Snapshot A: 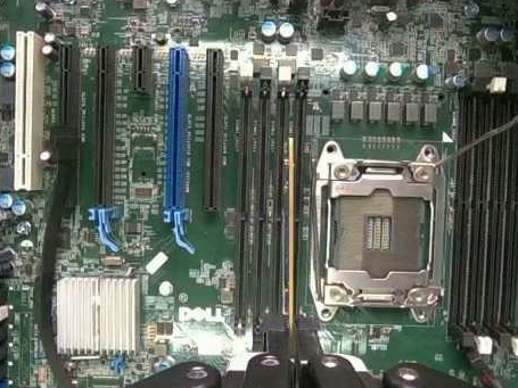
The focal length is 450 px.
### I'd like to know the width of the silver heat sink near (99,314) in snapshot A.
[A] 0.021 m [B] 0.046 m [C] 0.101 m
[B]

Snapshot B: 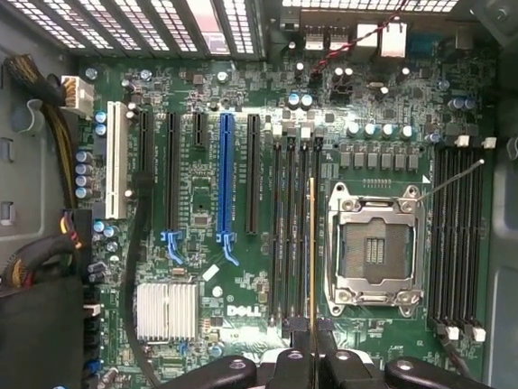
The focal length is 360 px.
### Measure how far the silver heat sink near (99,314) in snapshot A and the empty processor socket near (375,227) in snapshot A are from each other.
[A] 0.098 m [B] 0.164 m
[B]

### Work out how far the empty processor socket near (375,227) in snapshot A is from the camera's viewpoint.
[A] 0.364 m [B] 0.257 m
[B]

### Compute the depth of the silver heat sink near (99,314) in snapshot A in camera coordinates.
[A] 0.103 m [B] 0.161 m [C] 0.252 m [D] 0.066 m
[C]

